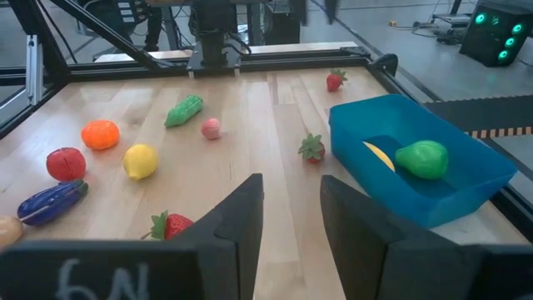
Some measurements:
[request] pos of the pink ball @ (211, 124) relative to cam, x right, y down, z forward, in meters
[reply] (-0.085, -0.039, 0.431)
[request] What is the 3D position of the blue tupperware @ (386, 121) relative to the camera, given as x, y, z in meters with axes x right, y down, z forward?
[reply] (0.188, -0.043, 0.423)
